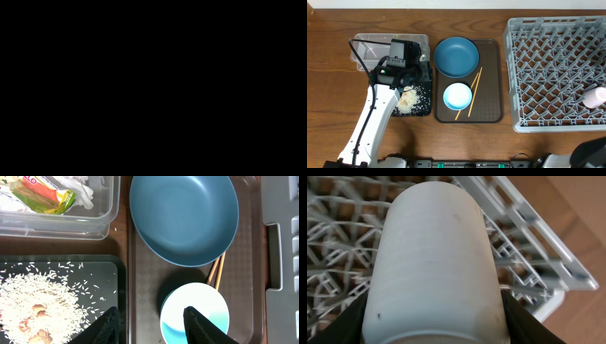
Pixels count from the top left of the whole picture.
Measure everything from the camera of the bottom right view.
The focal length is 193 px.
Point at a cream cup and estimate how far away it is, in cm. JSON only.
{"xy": [434, 252], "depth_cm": 8.3}
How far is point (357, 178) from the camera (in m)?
0.320
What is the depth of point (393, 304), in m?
0.072
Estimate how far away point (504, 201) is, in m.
0.265
